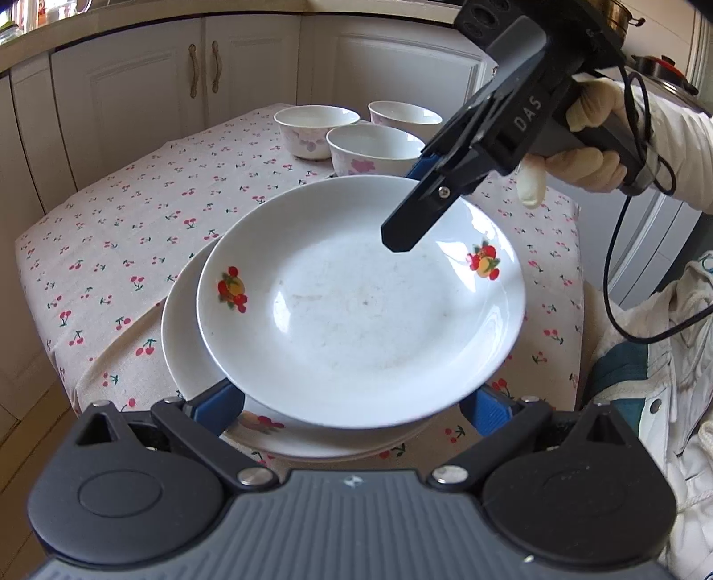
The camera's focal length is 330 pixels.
the bench located at x=103, y=250 camera range	25.1cm
far object the point at x=233, y=66 vs the point at x=408, y=296	the point at x=233, y=66
the point at x=107, y=364 observed depth	17.8cm
depth of the point at x=294, y=345	17.7cm
range delta the point at x=313, y=109 minus the point at x=413, y=145	6.6cm
Euclidean the point at x=313, y=109–the bench located at x=103, y=250	33.1cm
